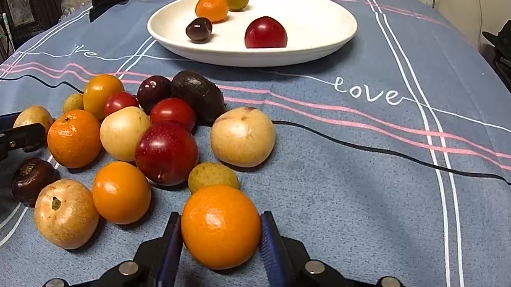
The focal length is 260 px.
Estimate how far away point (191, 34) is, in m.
0.267
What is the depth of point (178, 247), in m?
0.103
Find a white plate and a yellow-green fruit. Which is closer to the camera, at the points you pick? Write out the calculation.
White plate: pixel (318, 26), depth ≈ 28.8 cm
Yellow-green fruit: pixel (208, 173), depth ≈ 14.0 cm
Comparison: 14.0 < 28.8
Closer: yellow-green fruit
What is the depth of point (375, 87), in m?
0.204
